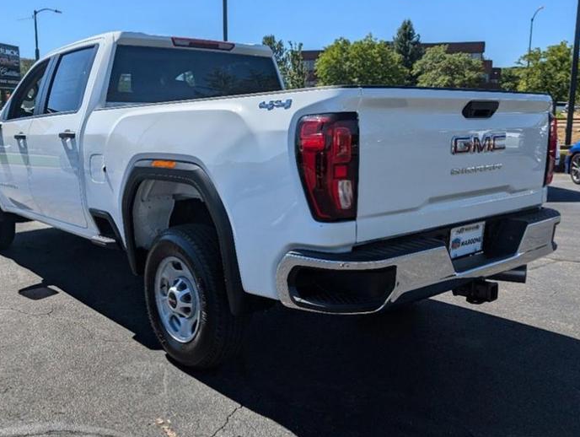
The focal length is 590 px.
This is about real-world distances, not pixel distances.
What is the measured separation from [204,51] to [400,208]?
2853mm

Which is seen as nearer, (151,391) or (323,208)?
(323,208)

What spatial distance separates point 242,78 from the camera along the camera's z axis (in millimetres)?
5251

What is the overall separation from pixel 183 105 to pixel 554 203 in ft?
27.1

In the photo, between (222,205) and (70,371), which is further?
(70,371)

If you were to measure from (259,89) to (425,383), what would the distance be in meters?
3.01

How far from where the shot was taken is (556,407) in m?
3.29

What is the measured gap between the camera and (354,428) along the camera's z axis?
3.05 m

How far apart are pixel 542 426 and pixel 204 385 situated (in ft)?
5.99

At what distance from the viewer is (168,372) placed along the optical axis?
11.8 ft

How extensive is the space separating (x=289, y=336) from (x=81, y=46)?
2.85 m

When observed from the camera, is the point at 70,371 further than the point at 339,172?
Yes

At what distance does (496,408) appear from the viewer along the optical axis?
3.27m

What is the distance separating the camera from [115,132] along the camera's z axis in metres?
3.80

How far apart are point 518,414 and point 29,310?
3603mm

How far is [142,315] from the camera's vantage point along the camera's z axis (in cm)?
459

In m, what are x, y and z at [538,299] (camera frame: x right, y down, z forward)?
(2.07, 0.68, 5.06)

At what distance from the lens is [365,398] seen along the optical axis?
3366 millimetres

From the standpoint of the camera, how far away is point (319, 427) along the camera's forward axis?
3.06 metres

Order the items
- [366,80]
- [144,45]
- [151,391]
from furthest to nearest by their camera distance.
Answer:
[366,80] > [144,45] > [151,391]

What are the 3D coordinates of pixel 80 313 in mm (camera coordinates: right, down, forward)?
(-1654, 748, 4597)

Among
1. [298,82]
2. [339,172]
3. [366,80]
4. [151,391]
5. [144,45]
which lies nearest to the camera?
[339,172]

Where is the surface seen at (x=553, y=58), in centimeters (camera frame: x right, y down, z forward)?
(1795, -1093, 4100)
